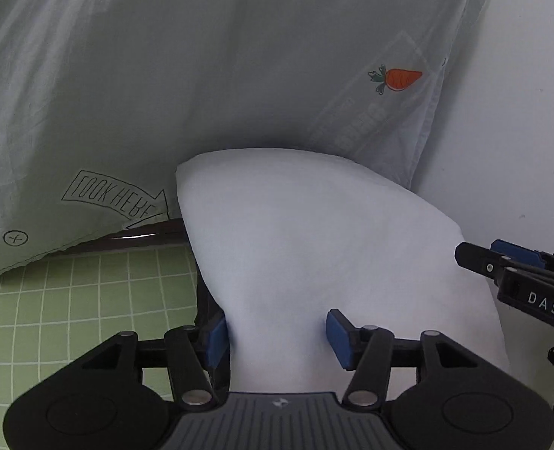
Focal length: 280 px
[request] Depth of the green grid mat located at 72,303 from the viewer (centimeters)?
[reply] 24.7
